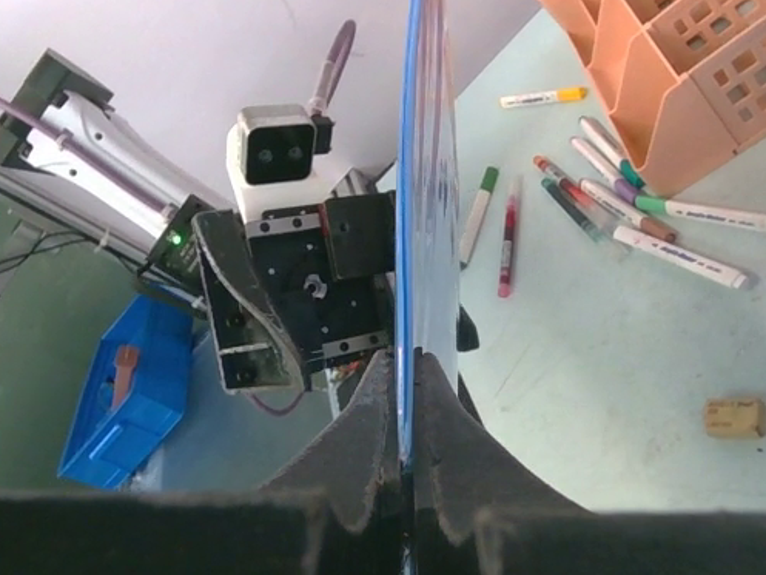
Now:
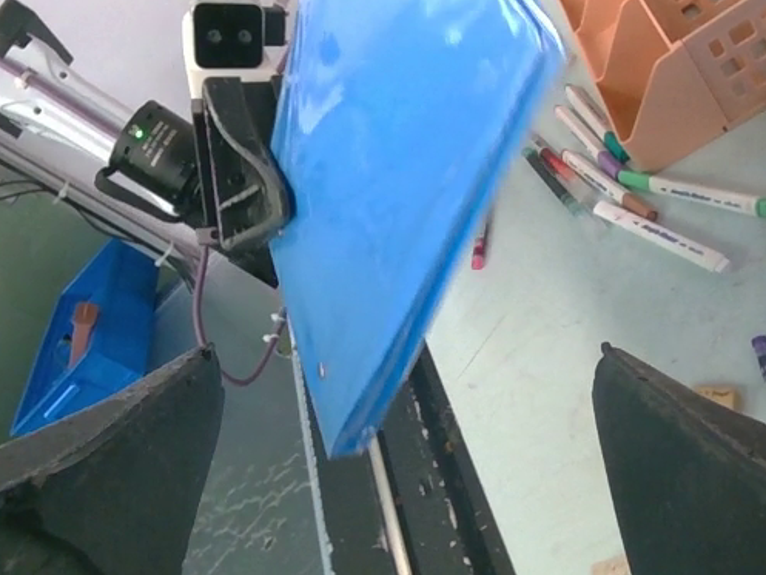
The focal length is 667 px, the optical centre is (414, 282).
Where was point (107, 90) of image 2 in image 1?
[143, 143]
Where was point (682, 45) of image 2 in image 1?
[688, 76]
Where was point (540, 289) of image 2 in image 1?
[565, 313]
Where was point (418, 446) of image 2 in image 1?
hidden
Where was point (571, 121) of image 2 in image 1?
[587, 151]
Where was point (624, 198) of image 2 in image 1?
[643, 222]
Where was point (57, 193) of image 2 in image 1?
[98, 242]
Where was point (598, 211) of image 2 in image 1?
[618, 236]
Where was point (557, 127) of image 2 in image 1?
[574, 157]
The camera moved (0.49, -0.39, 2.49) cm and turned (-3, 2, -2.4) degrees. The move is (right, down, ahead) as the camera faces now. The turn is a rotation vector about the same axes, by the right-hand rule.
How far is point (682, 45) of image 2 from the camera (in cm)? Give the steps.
Match in image 1: (688, 76)
Lens distortion: small
Without the rotation = (688, 76) rotated by (3, -2, 2.4) degrees = (675, 52)
Parallax in x = 675 - 682 = -7 px, too small to triangulate
Depth ≈ 42.4 cm
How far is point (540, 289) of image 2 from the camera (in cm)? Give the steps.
Match in image 1: (565, 313)
Lens distortion: small
Without the rotation = (565, 313) rotated by (3, -2, 2.4) degrees = (540, 284)
Parallax in y = 284 - 289 = -5 px, too small to triangulate
Depth ≈ 52.8 cm
